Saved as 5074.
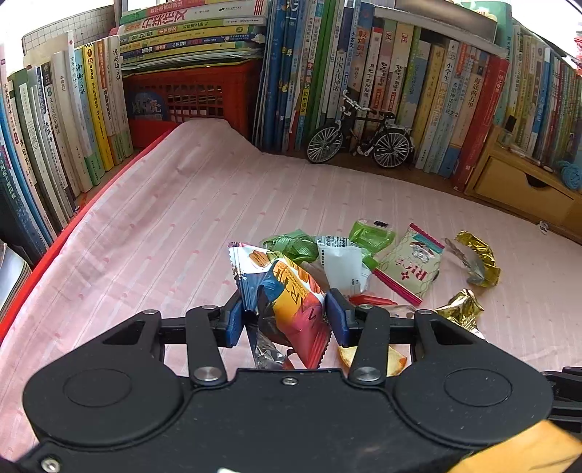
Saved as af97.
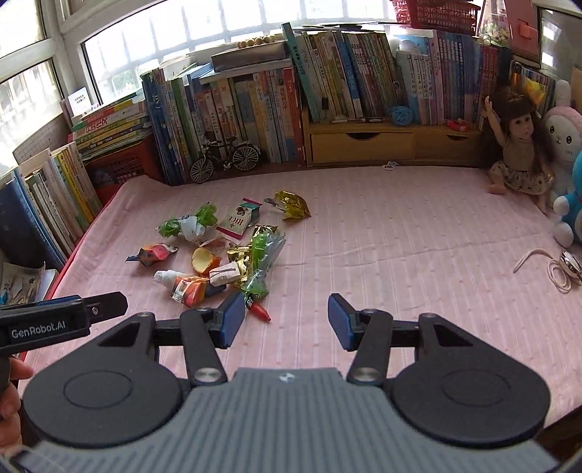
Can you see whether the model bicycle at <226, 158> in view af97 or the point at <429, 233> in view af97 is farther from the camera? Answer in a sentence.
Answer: Seen from the camera, of the model bicycle at <226, 158> in view af97 and the point at <429, 233> in view af97 the further one is the model bicycle at <226, 158> in view af97.
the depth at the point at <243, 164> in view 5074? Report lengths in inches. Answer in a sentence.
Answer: The point at <243, 164> in view 5074 appears at a camera distance of 14.8 inches.
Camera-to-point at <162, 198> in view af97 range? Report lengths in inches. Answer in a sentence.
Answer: The estimated depth of the point at <162, 198> in view af97 from the camera is 23.5 inches.
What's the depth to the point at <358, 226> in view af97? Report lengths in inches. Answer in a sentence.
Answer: The point at <358, 226> in view af97 has a depth from the camera of 17.5 inches.
